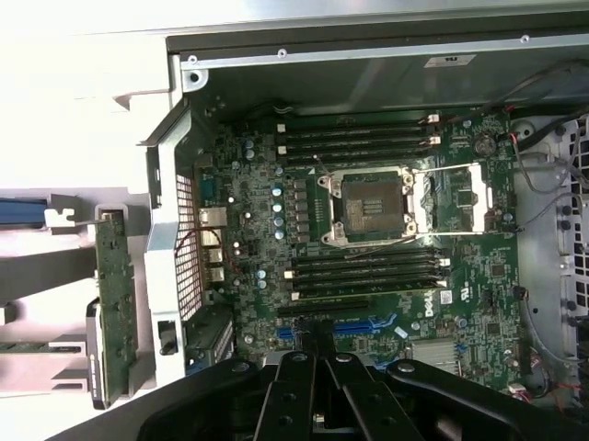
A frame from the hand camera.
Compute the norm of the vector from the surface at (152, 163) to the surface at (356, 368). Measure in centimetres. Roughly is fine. 17 centimetres
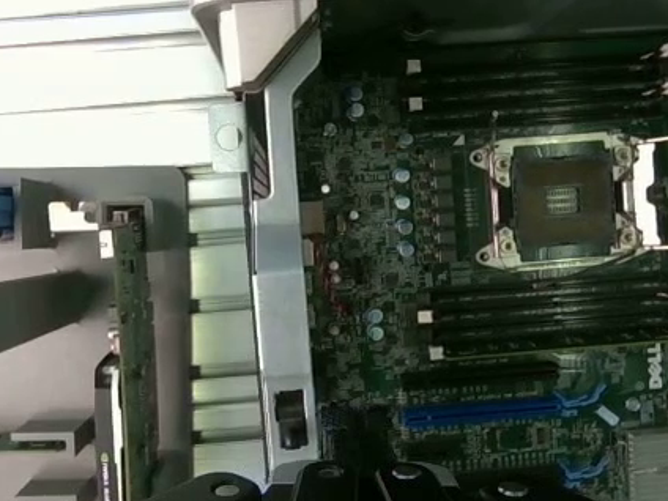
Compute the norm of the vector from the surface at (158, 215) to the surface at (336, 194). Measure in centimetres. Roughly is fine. 10 centimetres
